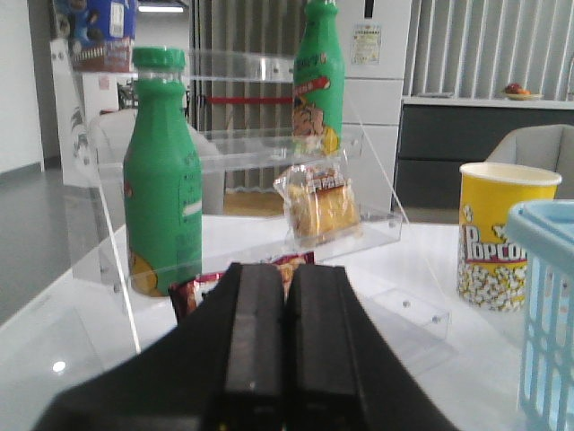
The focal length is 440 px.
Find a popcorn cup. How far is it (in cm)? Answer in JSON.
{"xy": [491, 260], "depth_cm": 57.2}
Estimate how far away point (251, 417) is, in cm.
7.1
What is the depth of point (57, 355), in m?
0.466
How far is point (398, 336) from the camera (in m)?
0.524
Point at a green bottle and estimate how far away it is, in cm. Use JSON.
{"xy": [162, 163], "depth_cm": 36.0}
